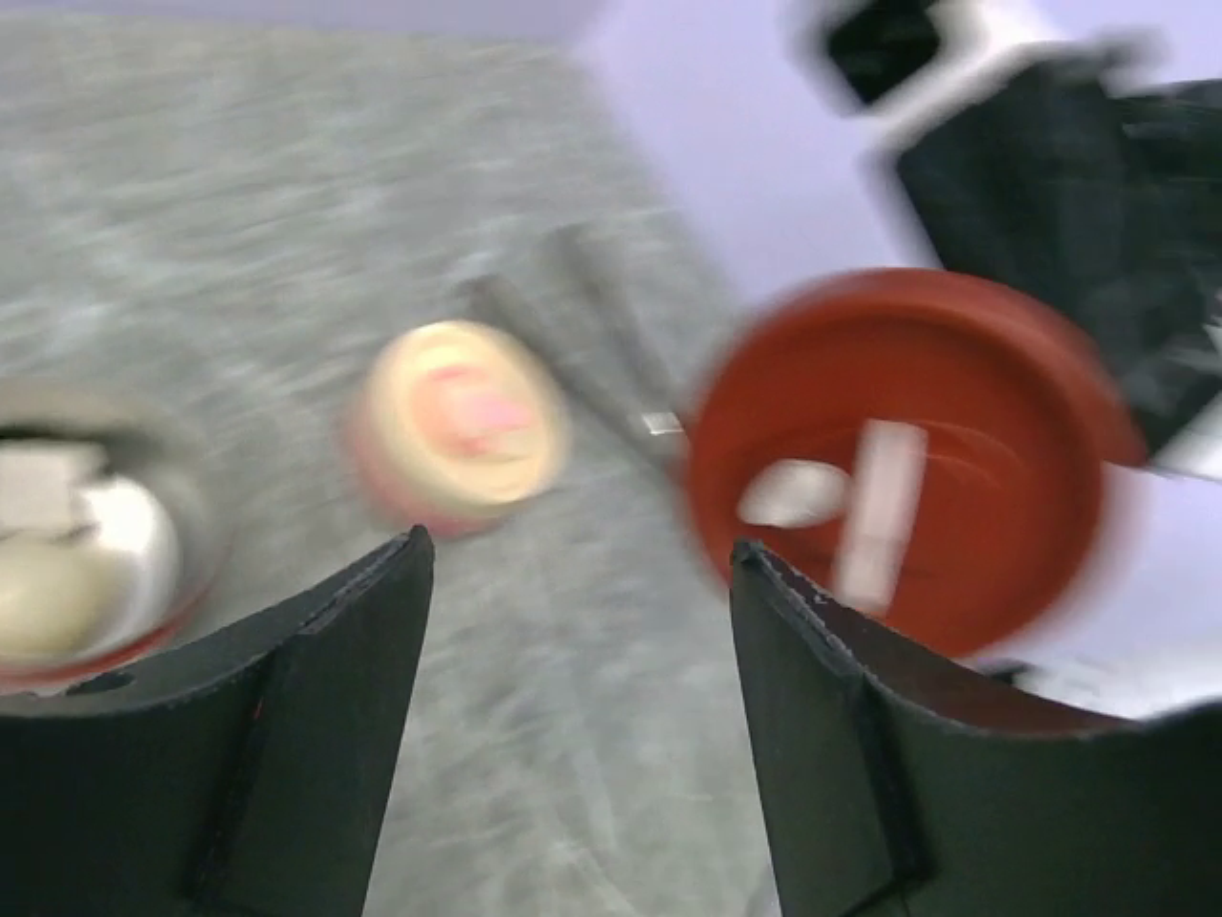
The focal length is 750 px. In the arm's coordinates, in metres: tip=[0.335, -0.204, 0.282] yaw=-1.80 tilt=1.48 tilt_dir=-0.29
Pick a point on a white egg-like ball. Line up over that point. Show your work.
White egg-like ball: pixel (48, 597)
Going straight down, the gripper lands at: (243, 767)
Offset right in the picture ≈ -0.092 m
Offset up in the picture ≈ 0.039 m
Picture right, in the arm's axes = (cos(yaw), sin(yaw)) = (cos(-1.80), sin(-1.80)) = (-0.227, -0.974)
Picture up, in the arm's axes = (-sin(yaw), cos(yaw)) = (0.974, -0.227)
Move = offset right × picture right + offset up × picture up = -0.092 × (-0.227, -0.974) + 0.039 × (0.974, -0.227) = (0.059, 0.081) m
Goal = tip + move = (0.335, -0.204) + (0.059, 0.081) = (0.394, -0.123) m
Length of the move = √(0.059² + 0.081²) = 0.100 m
Lined up before the move (within 0.02 m)? 0.100 ≥ 0.02, so no
